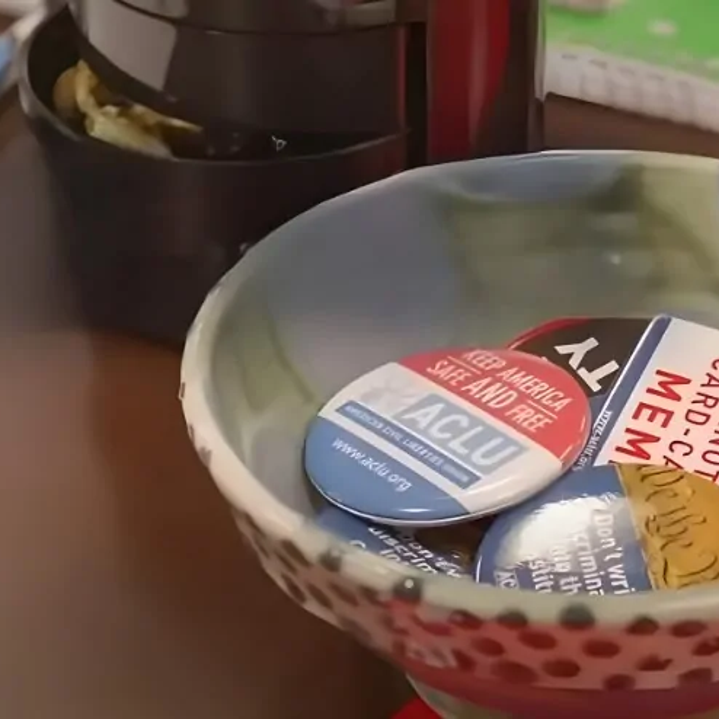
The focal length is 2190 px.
camera-to-black cylindrical object seen at (168, 203) distance - 19 inches
distance to the surface at (34, 338) minus distance to the surface at (402, 469) - 4 inches
distance camera to the bowl rim - 15 inches
the pinback button seen at (625, 534) distance from lens - 17 inches
distance camera to the surface at (70, 482) - 19 inches
depth at the surface at (593, 577) - 16 inches
